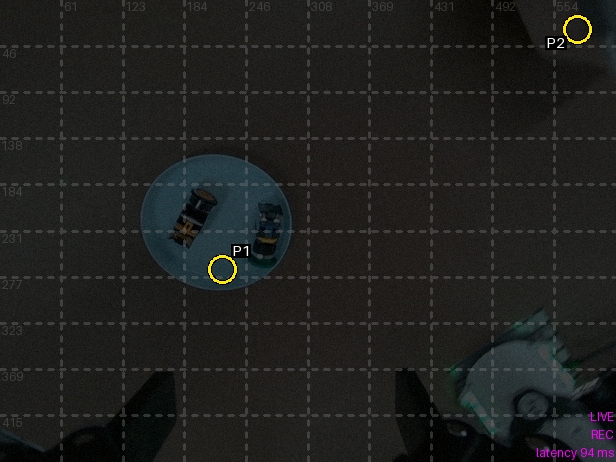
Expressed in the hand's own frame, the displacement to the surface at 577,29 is ten inches to the right, nine inches up and seven inches forward.
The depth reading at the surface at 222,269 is twenty inches.
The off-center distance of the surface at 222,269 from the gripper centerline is four inches to the left.
